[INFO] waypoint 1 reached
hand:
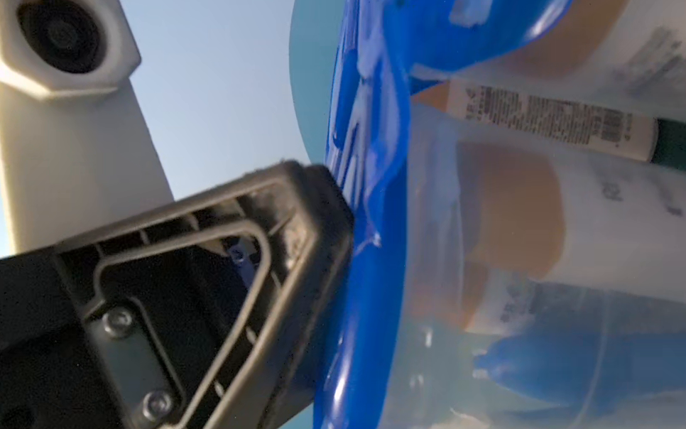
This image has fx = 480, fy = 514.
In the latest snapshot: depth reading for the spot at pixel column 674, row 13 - 9.0 centimeters
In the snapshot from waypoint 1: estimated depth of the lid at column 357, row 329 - 7.9 centimeters
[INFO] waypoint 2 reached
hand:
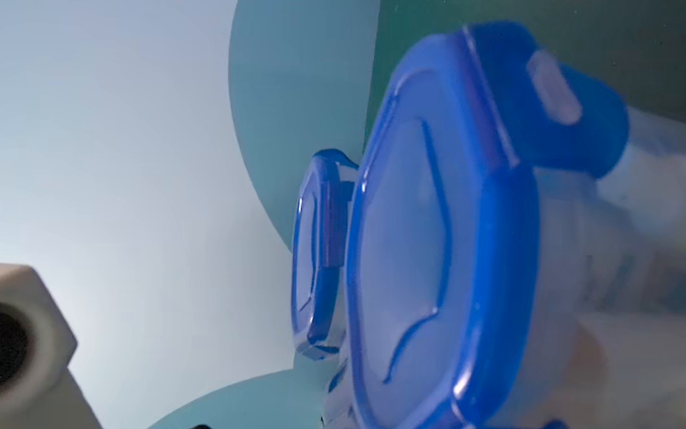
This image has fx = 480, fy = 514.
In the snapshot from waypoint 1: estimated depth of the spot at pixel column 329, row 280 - 8.8 centimeters
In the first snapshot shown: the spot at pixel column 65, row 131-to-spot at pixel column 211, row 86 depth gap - 60.1 centimeters
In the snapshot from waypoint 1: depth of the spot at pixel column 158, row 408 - 11.2 centimeters
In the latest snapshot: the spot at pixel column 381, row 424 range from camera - 9.8 centimeters
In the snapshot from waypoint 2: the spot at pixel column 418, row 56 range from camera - 9.8 centimeters
